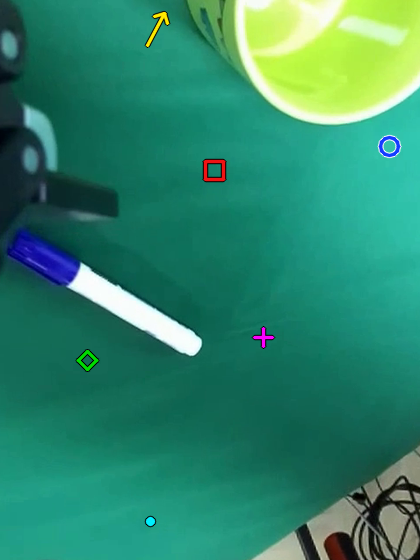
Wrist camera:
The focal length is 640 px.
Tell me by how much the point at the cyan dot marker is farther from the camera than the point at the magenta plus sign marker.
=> ~73 mm
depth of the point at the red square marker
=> ~347 mm
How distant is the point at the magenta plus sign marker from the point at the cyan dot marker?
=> ~182 mm
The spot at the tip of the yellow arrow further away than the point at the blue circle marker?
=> No
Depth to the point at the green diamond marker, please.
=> ~396 mm
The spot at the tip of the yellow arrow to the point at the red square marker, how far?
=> ~84 mm
